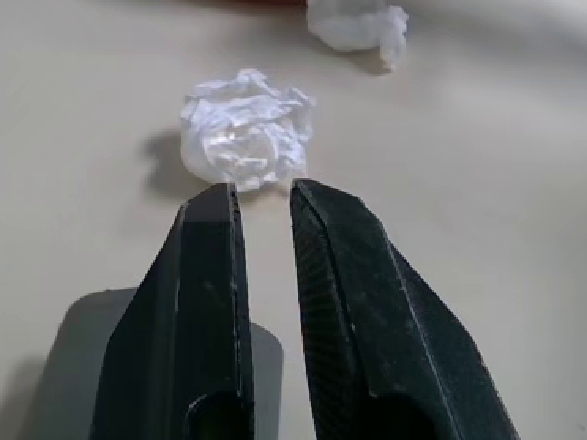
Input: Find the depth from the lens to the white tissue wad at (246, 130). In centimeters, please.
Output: 25.3
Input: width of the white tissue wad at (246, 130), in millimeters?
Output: 55
